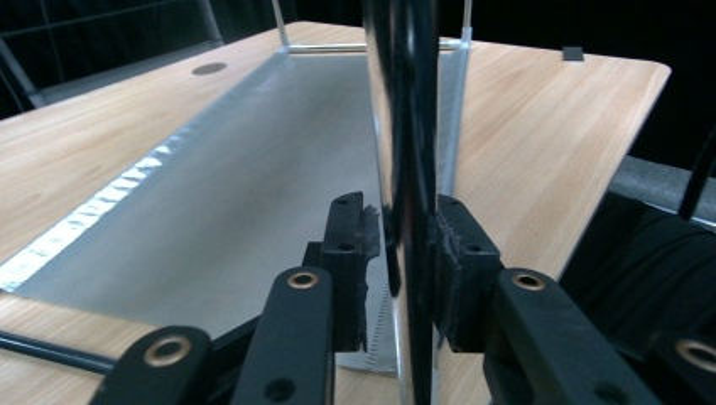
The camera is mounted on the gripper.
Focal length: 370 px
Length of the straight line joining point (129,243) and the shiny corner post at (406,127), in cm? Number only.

24.5

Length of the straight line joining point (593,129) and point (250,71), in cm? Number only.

41.6

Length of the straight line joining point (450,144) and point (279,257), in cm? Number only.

17.1

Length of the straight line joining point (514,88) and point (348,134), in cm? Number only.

18.6

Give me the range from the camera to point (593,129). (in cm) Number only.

30.6

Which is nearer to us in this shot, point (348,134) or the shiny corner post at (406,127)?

shiny corner post at (406,127)

